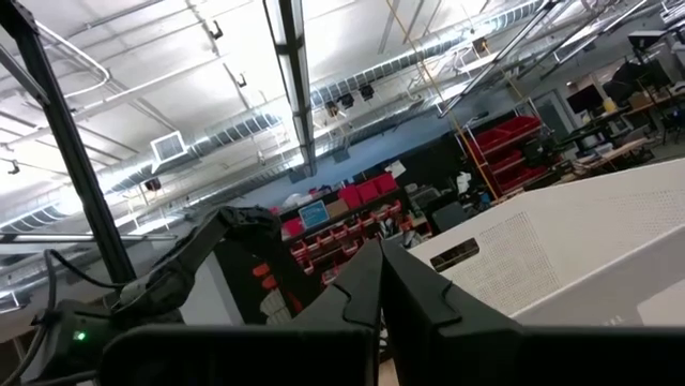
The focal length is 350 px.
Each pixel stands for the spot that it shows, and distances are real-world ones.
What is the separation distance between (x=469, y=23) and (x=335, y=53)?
1926 millimetres

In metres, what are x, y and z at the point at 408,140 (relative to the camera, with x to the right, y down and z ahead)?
(1.005, -0.853, 5.430)

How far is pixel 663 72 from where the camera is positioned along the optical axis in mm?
5133

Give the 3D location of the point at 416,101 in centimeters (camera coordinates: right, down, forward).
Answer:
(111.0, -143.6, 527.9)

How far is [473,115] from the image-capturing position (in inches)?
215.11

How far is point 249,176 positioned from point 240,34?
2.32 m

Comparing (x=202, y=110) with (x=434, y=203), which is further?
(x=202, y=110)

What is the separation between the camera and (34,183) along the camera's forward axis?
3539 millimetres

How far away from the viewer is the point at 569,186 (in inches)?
17.69

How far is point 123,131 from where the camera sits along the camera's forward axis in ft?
12.00

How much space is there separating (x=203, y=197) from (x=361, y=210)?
11.091 ft

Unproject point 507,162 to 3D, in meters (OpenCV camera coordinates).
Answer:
(2.369, -0.478, 4.988)

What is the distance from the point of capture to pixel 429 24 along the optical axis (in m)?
4.42

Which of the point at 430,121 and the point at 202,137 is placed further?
the point at 430,121

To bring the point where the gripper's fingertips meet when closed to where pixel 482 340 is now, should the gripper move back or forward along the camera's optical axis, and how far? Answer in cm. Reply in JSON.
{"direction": "back", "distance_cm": 6.7}

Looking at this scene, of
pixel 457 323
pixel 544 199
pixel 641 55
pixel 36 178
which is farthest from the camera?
pixel 641 55

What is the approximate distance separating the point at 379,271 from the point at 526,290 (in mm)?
537

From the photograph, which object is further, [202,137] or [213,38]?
[202,137]

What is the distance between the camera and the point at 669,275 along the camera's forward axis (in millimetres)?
180

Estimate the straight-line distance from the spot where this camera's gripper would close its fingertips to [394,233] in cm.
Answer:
234.1

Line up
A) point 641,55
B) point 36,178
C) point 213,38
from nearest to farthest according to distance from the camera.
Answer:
1. point 213,38
2. point 36,178
3. point 641,55

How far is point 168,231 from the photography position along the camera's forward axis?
16.994 ft

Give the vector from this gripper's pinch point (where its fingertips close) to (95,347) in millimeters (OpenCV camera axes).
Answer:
(-262, 136, 238)

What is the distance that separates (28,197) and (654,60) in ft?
27.61

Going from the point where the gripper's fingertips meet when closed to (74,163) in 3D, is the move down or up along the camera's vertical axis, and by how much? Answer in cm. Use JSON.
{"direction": "up", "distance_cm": 8.7}

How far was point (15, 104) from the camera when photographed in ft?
9.02

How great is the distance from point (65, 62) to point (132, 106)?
2.518ft
